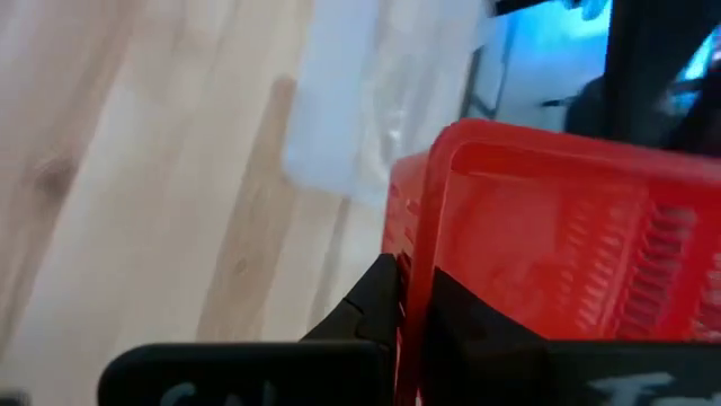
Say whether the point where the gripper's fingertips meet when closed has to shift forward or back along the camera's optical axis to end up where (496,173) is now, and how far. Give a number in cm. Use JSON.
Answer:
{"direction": "forward", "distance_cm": 2.7}

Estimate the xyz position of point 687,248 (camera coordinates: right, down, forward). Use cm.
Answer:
(13.5, 1.7, 15.1)

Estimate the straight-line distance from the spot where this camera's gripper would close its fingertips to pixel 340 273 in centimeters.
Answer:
21.8

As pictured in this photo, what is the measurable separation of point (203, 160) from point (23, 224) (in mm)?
93

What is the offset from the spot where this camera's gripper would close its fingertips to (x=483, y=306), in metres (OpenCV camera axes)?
(0.013, 0.000, -0.038)

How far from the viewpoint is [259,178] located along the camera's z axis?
26.2cm

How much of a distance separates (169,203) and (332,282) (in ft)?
0.49

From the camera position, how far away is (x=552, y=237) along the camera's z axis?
151 millimetres

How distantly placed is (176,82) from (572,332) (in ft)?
0.82

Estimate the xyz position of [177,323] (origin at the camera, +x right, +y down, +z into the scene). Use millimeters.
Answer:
(-117, 73, 228)

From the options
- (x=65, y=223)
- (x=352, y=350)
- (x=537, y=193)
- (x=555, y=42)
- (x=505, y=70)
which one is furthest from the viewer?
(x=555, y=42)

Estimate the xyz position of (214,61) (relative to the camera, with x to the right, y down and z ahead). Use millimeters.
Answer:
(-97, -94, 235)

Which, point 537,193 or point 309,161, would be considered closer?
point 537,193

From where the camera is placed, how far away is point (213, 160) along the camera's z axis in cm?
23.8

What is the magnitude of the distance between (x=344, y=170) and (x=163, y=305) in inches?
6.64

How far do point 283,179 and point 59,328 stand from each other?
0.16 metres

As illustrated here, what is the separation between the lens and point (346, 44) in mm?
311

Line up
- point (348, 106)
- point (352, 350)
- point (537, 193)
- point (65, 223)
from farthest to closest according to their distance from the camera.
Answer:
point (348, 106), point (65, 223), point (537, 193), point (352, 350)

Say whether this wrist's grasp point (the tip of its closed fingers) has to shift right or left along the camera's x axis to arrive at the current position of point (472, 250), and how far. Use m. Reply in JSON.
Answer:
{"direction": "right", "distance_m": 0.032}

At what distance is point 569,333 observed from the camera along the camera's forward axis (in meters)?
0.16

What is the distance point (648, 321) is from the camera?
0.16m

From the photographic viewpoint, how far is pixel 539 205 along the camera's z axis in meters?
0.15

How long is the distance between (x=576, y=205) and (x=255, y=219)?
0.20 m

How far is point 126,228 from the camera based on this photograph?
0.675 ft

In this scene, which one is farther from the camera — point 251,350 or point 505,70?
point 505,70

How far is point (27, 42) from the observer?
173 millimetres

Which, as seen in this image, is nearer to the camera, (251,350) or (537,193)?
(251,350)
